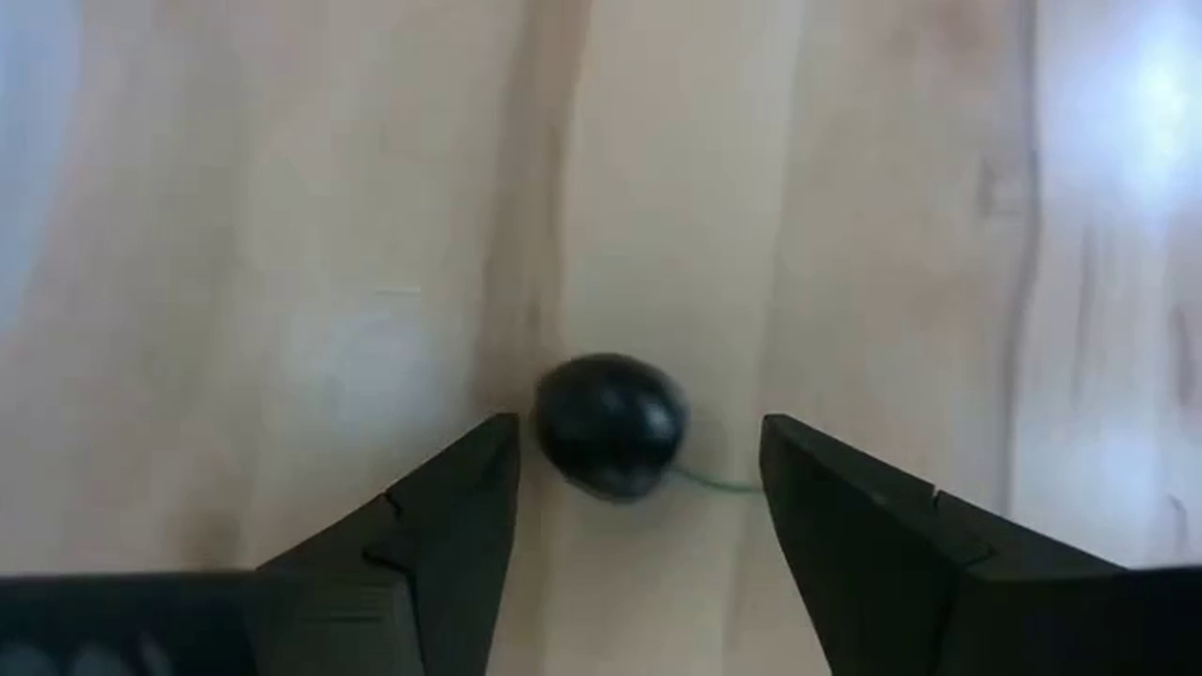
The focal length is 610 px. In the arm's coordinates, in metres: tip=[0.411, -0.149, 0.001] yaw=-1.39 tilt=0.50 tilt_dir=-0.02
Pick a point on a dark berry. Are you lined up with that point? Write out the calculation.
Dark berry: at (609, 423)
Spot straight below the gripper: (656, 441)
Offset right in the picture ≈ -0.010 m
Offset up in the picture ≈ 0.003 m
Picture right, in the arm's axes = (cos(yaw), sin(yaw)) = (cos(-1.39), sin(-1.39)) = (0.180, -0.984)
Picture up, in the arm's axes = (-sin(yaw), cos(yaw)) = (0.984, 0.180)
Move = offset right · picture right + offset up · picture up = -0.010 · (0.180, -0.984) + 0.003 · (0.984, 0.180) = (0.001, 0.010) m
Target = tip + move = (0.411, -0.149) + (0.001, 0.010) = (0.412, -0.139) m
Distance to move = √(0.001² + 0.010²) = 0.010 m
Lined up (within 0.02 m)? 0.010 < 0.02, so yes
